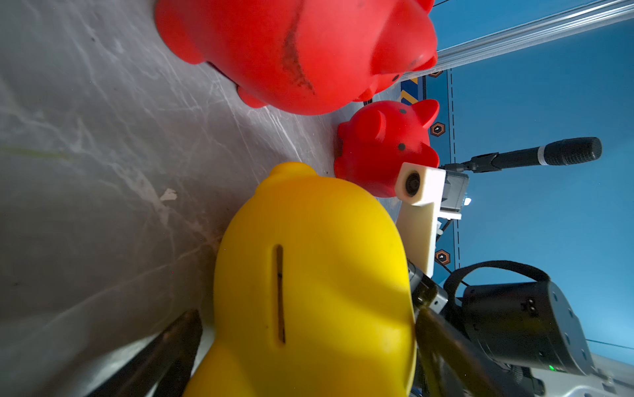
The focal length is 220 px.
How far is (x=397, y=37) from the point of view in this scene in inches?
3.82

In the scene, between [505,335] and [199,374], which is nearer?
[199,374]

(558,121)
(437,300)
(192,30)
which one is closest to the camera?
(192,30)

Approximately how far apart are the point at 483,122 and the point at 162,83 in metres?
0.862

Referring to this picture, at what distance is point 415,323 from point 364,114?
19.5 cm

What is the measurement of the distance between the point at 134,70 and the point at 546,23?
0.949m

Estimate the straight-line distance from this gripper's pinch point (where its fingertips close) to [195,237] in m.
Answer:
0.072

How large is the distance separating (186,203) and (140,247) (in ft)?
0.088

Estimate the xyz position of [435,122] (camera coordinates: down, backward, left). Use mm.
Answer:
(-231, -758, -429)

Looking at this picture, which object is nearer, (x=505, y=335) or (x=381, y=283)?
(x=381, y=283)

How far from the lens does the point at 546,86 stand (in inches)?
24.61

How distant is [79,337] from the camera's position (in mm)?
81

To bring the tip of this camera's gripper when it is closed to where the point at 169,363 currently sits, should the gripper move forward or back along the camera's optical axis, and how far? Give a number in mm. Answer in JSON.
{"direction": "back", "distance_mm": 23}

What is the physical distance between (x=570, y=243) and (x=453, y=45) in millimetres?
622

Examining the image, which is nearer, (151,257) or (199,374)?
(199,374)

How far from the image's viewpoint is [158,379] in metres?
0.067

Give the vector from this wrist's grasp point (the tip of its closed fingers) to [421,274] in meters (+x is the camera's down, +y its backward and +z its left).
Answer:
(0.008, -0.078, -0.087)

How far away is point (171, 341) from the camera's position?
0.073 metres

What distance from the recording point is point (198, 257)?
121mm

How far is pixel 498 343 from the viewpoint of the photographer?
170 millimetres

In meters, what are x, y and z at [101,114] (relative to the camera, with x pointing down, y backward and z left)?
(-0.030, -0.087, 0.082)

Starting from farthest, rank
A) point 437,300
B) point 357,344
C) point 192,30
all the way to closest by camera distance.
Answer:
1. point 437,300
2. point 192,30
3. point 357,344

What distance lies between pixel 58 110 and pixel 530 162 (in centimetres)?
65.4

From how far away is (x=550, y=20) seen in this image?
59.0 cm

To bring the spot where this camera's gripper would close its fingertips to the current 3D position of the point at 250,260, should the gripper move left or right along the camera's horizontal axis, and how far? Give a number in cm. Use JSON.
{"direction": "left", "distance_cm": 2.3}

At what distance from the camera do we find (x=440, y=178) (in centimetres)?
17.9

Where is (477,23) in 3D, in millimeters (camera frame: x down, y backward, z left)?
(-457, -629, -476)
